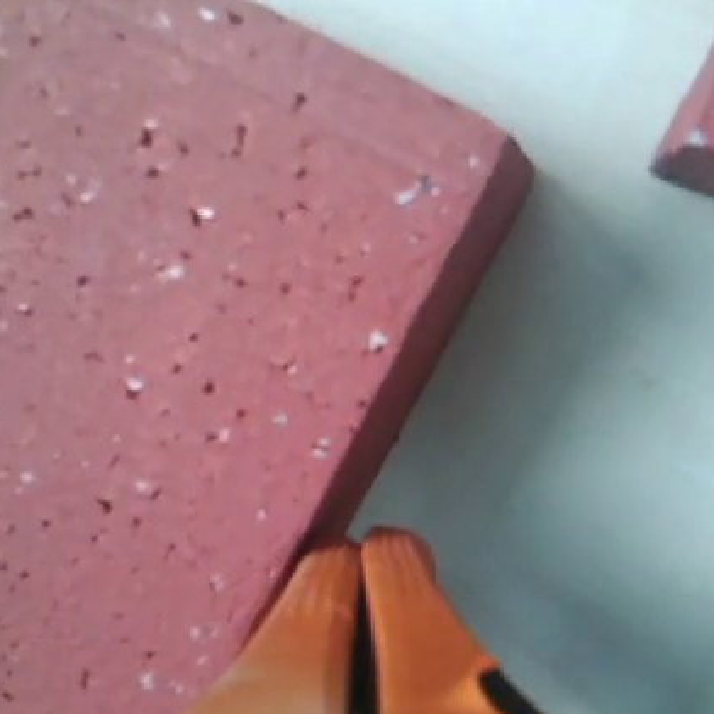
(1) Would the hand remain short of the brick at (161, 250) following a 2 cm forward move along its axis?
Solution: nope
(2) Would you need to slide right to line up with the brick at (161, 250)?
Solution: nope
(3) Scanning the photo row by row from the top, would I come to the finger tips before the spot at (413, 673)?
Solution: yep
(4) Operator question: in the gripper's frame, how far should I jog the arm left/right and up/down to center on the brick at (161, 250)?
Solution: left: 2.7 cm and up: 4.8 cm
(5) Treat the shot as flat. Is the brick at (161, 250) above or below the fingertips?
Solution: above
